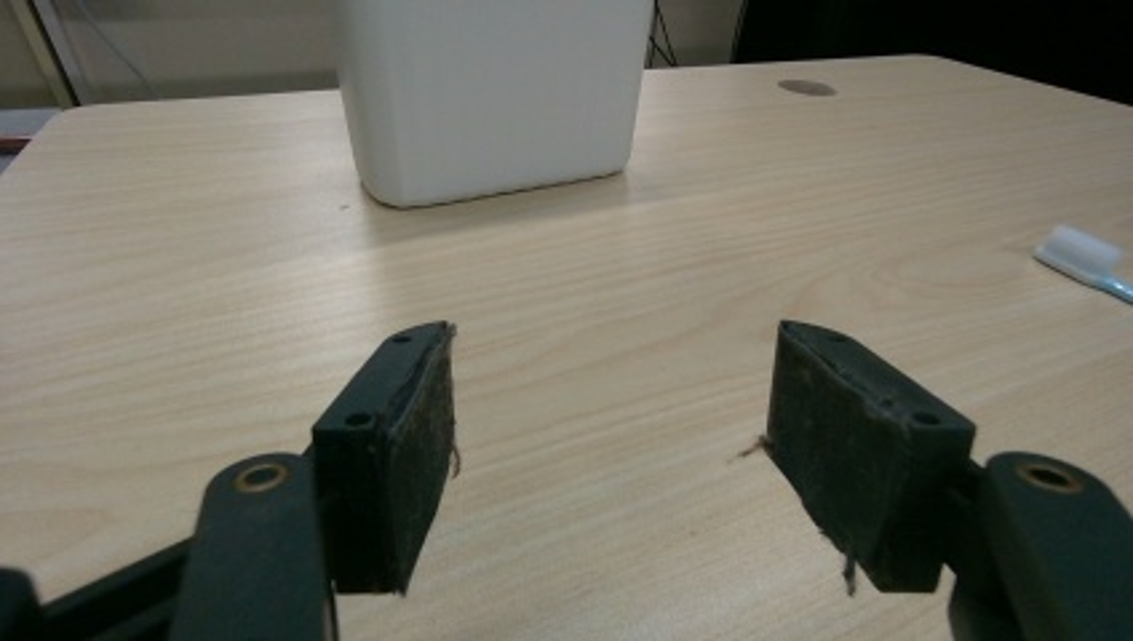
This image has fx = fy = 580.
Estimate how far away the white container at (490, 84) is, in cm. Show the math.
Real span ≈ 13.9 cm
Edges: (346, 102), (637, 102)
Span in pixels = 637 - 346 = 291 px
Depth = focal length * real span / span in pixels = 580 * 13.9 / 291 = 27.7 cm
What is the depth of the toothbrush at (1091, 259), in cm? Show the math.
Real span ≈ 2.0 cm
Edges: (1080, 281), (1101, 241)
Span in pixels = sqrt((1101 - 1080)^2 + (281 - 241)^2) = 45 px
Depth = focal length * real span / span in pixels = 580 * 2.0 / 45 = 25.8 cm
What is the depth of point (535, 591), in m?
0.130
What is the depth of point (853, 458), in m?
0.080
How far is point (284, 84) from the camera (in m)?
1.419
